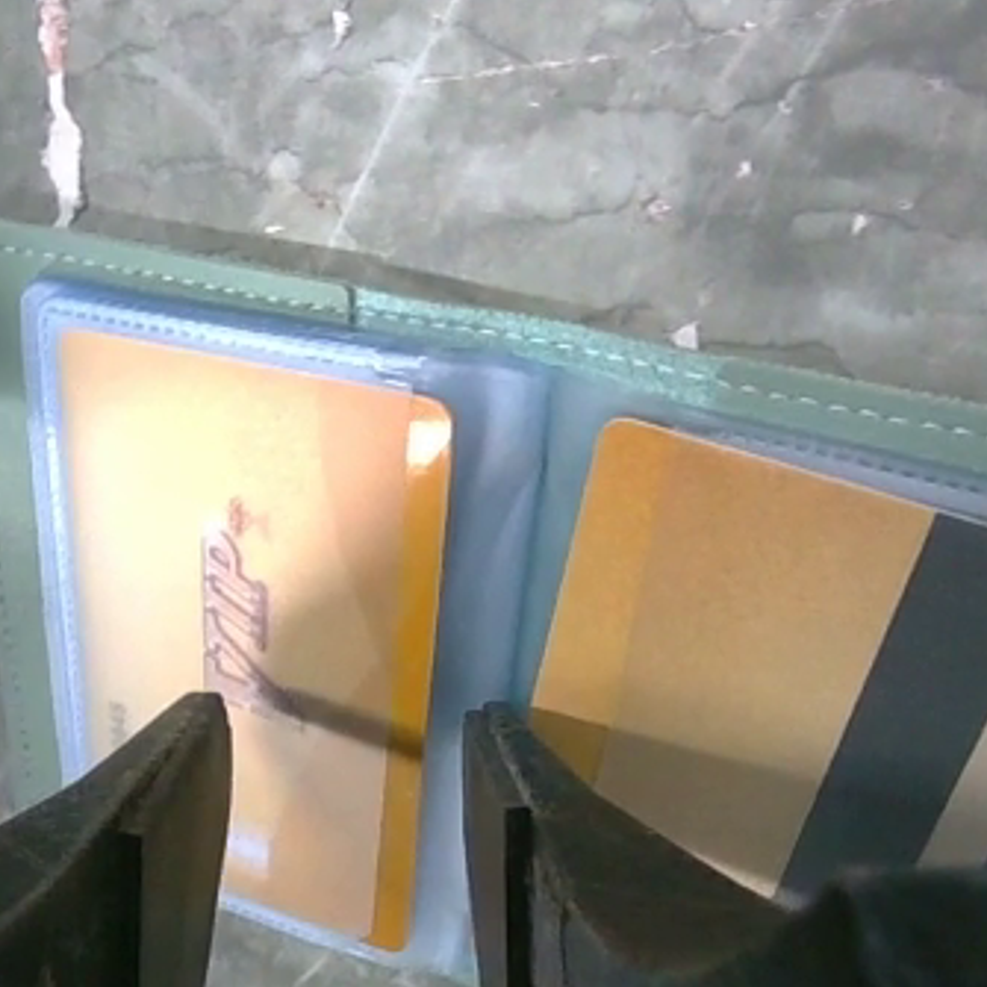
the sage-green card holder at (160,281) left/right of gripper	left
the sage-green card holder at (160,281) range from camera	15cm
